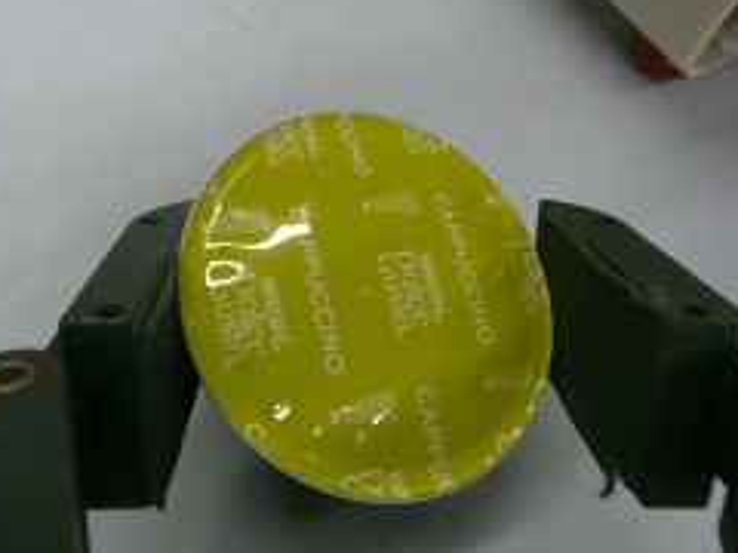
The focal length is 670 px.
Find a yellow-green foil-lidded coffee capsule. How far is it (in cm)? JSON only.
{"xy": [367, 311], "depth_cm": 8.3}
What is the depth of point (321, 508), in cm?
10.9
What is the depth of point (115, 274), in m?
0.081
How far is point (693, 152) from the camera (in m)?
0.146
